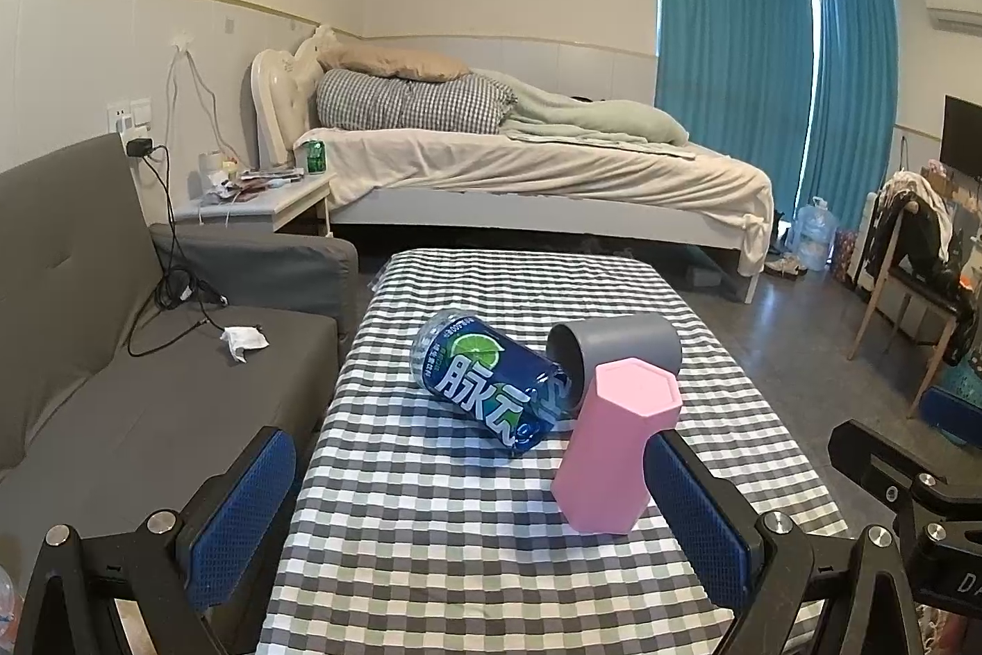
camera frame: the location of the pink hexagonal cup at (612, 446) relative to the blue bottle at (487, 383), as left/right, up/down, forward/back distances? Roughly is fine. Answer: 6 centimeters to the right / 2 centimeters down / 7 centimeters back.
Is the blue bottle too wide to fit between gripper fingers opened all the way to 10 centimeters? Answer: No.
